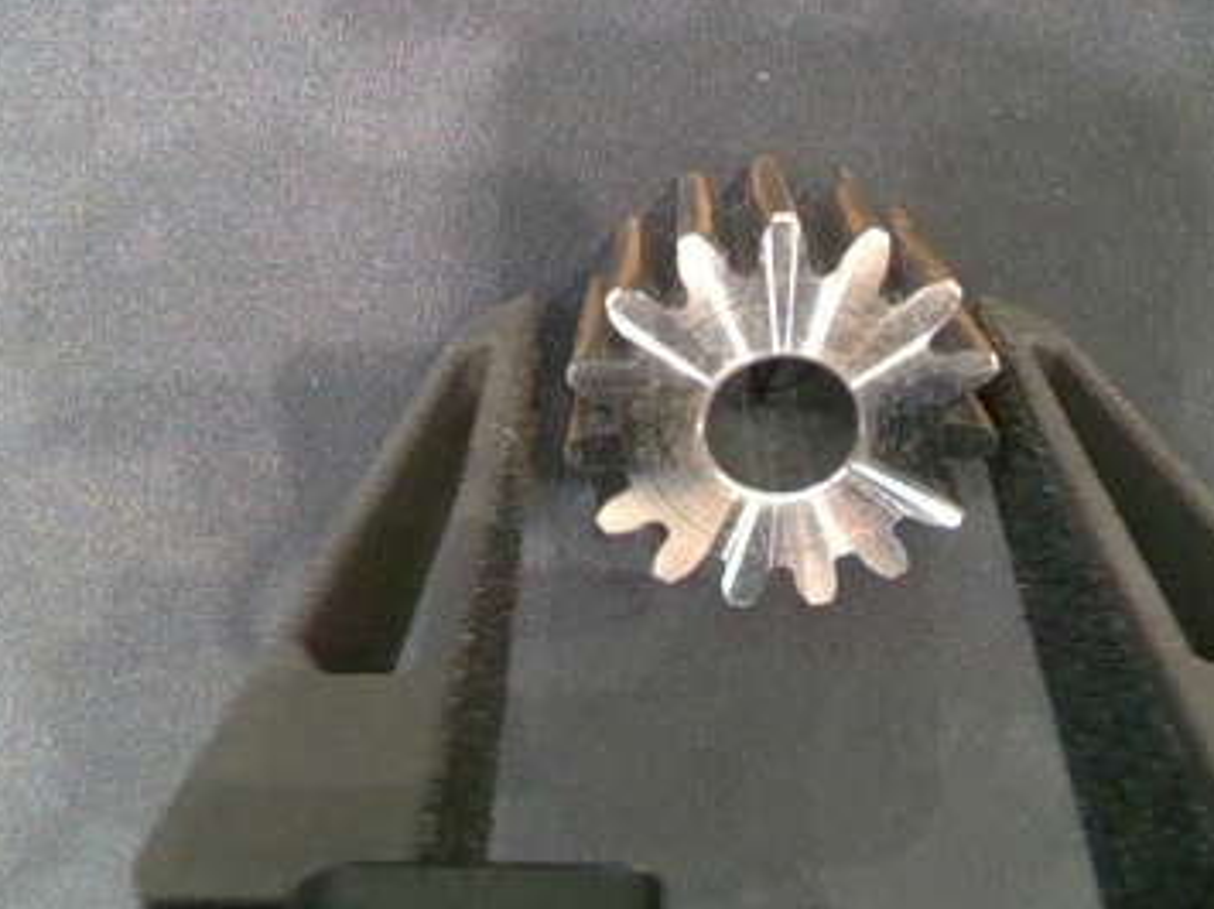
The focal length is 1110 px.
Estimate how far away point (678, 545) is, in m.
0.109
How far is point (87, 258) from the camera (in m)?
0.128
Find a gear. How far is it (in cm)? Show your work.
Pixel: (774, 387)
Edge pixels: (569, 381), (986, 381)
Apparent span = 986 - 569 = 417 px
Real span ≈ 3.9 cm
Depth = focal length * real span / apparent span = 1110 * 3.9 / 417 = 10.4 cm
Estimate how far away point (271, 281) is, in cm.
12.8
